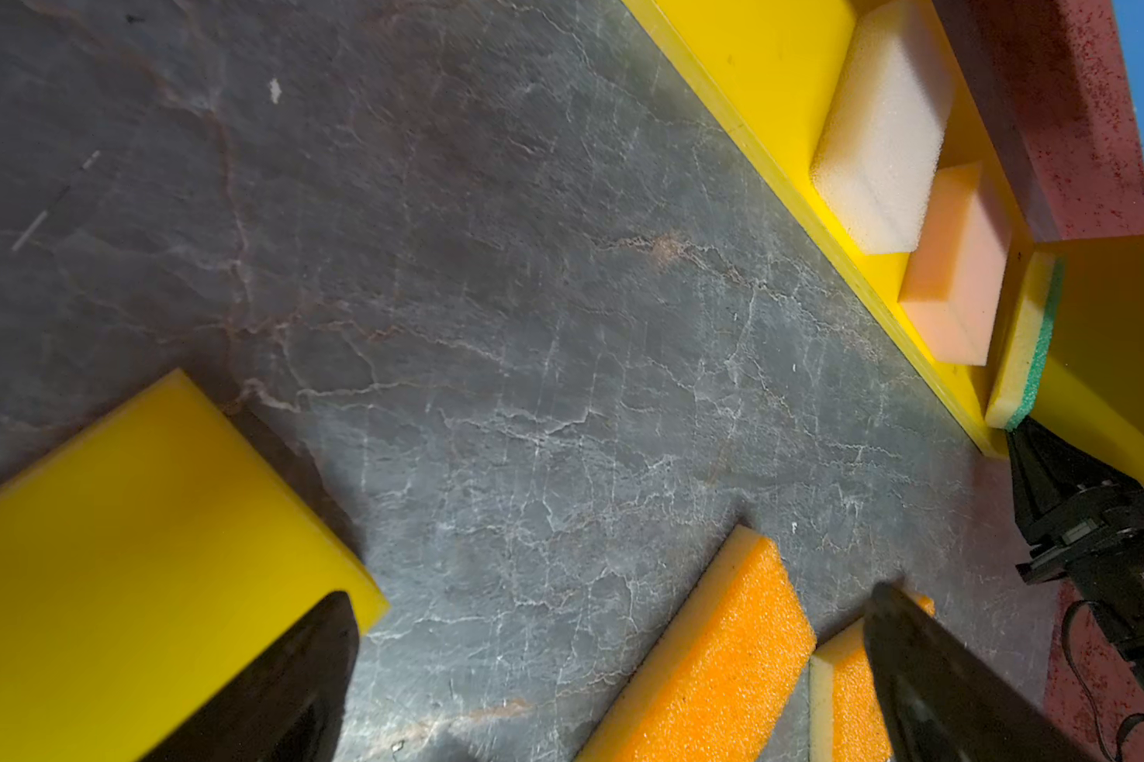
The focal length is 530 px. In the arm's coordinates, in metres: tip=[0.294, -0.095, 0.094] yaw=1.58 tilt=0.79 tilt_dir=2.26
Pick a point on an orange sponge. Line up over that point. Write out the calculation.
Orange sponge: pixel (686, 725)
Going straight down, the gripper lands at: (431, 495)
Gap right in the picture ≈ 0.091 m
Gap up in the picture ≈ -0.098 m
Picture right, in the arm's axes = (cos(yaw), sin(yaw)) = (cos(1.58), sin(1.58)) = (-0.009, 1.000)
Picture up, in the arm's axes = (-sin(yaw), cos(yaw)) = (-1.000, -0.009)
Move = gap right × picture right + gap up × picture up = 0.091 × (-0.009, 1.000) + (-0.098) × (-1.000, -0.009) = (0.097, 0.092) m
New position = tip + move = (0.294, -0.095) + (0.097, 0.092) = (0.391, -0.003) m
Distance to move = √(0.097² + 0.092²) = 0.134 m
Lined up to begin with (within 0.02 m)? 0.134 ≥ 0.02, so no
